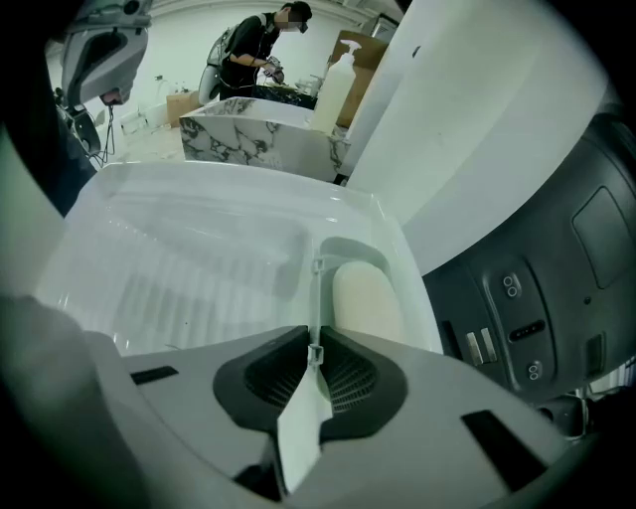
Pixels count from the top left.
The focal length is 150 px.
**Check whether the distance from the camera to the white sink seen at (189,258) is below 10 inches.**
yes

**Please tell me the depth of the spot at pixel (295,198) as seen from the camera. No need to be exact.**
~6 inches

**The spot at pixel (309,347) to the white sink seen at (189,258), how far? No need to be exact.**
~6 inches

**The spot at pixel (189,182) vs the spot at pixel (309,347): how much deeper into the scene is the first? No need to be exact.**
~1 inch

